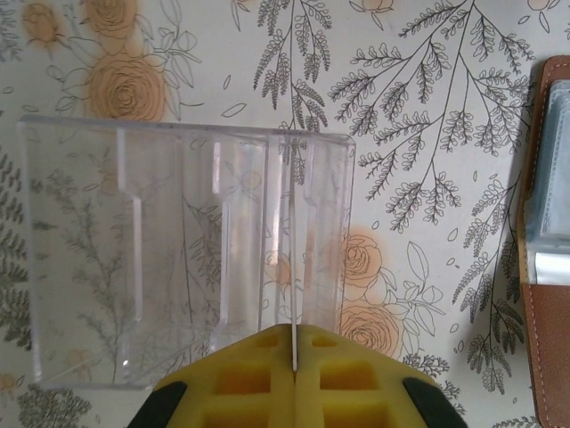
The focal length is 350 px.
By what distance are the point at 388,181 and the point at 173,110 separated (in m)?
0.112

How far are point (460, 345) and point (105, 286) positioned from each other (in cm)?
19.3

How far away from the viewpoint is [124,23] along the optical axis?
6.70 inches

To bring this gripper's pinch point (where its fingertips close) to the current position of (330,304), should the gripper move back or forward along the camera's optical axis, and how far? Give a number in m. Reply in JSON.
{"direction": "forward", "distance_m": 0.084}

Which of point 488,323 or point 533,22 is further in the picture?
point 488,323

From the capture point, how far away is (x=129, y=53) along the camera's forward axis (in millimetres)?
172

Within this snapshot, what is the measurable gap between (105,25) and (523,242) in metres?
0.226

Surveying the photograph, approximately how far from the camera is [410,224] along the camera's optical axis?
0.168 meters

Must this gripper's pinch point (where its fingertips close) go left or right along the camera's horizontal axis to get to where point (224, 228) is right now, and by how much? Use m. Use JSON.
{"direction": "left", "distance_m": 0.034}

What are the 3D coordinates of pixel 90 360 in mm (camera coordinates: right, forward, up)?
(-117, 202, -86)

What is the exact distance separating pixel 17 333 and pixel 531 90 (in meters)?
0.303

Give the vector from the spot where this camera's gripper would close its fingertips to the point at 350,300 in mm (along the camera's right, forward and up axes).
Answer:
(30, 84, -10)

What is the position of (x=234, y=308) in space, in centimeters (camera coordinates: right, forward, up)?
(-2.8, 18.4, -5.0)

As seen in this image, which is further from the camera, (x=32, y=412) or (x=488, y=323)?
(x=32, y=412)

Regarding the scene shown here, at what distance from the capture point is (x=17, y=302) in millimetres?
203

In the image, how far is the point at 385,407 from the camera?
0.186 ft

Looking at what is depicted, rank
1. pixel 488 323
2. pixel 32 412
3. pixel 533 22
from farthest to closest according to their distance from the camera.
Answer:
pixel 32 412, pixel 488 323, pixel 533 22

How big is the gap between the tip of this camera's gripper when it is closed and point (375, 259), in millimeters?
90

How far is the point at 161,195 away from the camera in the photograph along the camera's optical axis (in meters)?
0.180

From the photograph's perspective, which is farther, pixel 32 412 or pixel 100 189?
pixel 32 412

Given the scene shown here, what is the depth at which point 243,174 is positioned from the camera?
0.170 metres

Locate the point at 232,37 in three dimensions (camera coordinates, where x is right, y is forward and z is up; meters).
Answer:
(-0.026, 0.165, 0.085)

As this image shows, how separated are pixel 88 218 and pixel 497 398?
23.5 centimetres

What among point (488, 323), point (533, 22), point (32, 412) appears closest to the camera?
point (533, 22)

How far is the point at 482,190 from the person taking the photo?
0.161 metres

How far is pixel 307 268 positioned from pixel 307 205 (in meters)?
0.032

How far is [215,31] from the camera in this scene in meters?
0.165
